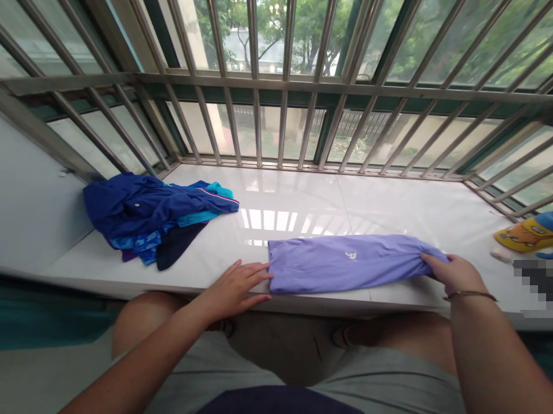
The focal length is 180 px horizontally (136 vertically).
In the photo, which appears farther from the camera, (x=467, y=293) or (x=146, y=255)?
(x=146, y=255)

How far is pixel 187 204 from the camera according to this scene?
526 mm

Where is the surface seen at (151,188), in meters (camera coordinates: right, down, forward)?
(-0.403, -0.079, 0.586)

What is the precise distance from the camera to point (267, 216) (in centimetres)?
136.7

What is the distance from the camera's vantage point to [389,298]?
447 millimetres

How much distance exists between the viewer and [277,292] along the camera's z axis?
439 millimetres

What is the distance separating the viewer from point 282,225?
1426mm

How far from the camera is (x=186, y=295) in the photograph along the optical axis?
55.5 cm

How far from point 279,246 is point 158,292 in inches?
15.42

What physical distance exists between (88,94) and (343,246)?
0.884 metres

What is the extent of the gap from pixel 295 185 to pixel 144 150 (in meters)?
0.704

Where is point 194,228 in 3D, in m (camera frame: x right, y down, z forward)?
(-0.253, 0.087, 0.568)

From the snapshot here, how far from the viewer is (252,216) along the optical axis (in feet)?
4.546

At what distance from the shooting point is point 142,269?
0.494 metres

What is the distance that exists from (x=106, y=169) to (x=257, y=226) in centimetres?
115.9

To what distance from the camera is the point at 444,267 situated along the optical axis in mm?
383

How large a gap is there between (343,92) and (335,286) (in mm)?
763

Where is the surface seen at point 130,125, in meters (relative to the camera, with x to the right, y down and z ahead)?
(-0.510, -0.376, 0.621)

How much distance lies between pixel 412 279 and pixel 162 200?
2.393ft
